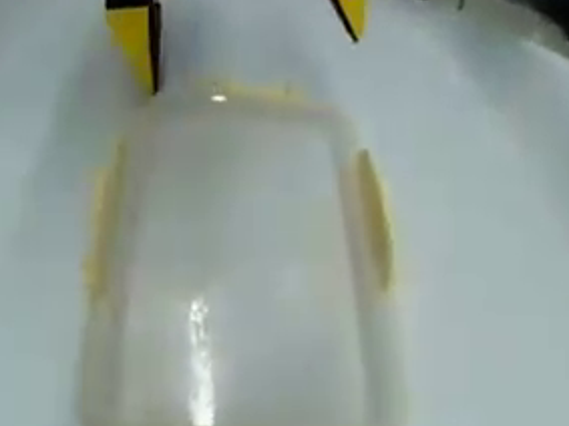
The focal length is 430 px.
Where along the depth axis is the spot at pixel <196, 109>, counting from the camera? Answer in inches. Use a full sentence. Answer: In this image, the depth of the spot at pixel <196, 109> is roughly 8.7 inches.
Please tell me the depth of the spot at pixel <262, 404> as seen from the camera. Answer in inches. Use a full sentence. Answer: The camera sees the spot at pixel <262, 404> at a depth of 5.2 inches.
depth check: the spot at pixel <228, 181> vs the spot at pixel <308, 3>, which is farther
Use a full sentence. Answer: In this photo, of the spot at pixel <228, 181> and the spot at pixel <308, 3>, the more distant one is the spot at pixel <308, 3>.
